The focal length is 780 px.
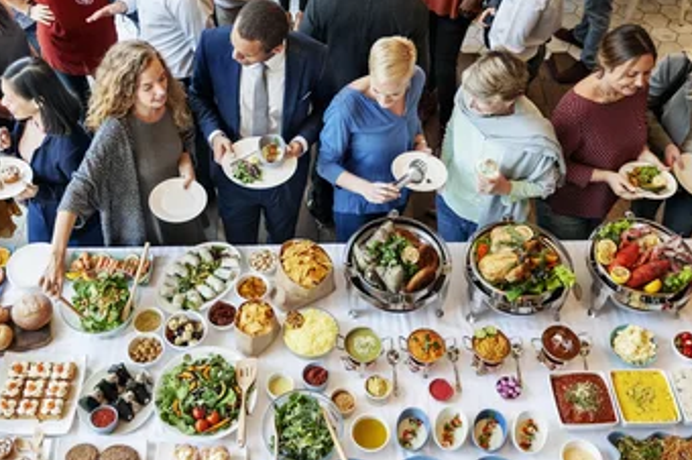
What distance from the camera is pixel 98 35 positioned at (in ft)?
13.5

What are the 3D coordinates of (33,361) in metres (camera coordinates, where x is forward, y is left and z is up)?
(2.70, 1.08, -0.45)

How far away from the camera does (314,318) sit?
2810mm

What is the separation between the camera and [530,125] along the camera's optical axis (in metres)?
2.98

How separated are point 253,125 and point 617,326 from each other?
1665 millimetres

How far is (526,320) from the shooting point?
2893 mm

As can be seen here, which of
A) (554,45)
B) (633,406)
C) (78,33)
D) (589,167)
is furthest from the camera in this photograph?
(554,45)

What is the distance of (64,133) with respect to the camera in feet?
9.90

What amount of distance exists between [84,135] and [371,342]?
1.44m

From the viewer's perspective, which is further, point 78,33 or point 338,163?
point 78,33

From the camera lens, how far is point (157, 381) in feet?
8.75

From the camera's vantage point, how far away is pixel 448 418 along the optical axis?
2619mm

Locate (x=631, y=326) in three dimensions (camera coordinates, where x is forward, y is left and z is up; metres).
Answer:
(2.83, -1.01, -0.34)

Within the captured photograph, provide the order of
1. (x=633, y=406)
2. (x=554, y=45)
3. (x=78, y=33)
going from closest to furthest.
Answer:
(x=633, y=406), (x=78, y=33), (x=554, y=45)

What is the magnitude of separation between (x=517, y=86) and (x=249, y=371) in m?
1.40

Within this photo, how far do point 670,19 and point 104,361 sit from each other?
5.28 meters

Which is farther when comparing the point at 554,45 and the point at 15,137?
the point at 554,45

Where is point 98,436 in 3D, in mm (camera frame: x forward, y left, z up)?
(2564, 802, -665)

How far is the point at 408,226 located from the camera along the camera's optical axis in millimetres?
2988

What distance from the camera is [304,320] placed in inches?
110

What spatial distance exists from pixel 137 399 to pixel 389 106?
146 cm

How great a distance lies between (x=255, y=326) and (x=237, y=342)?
11cm

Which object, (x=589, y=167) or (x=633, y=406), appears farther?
(x=589, y=167)
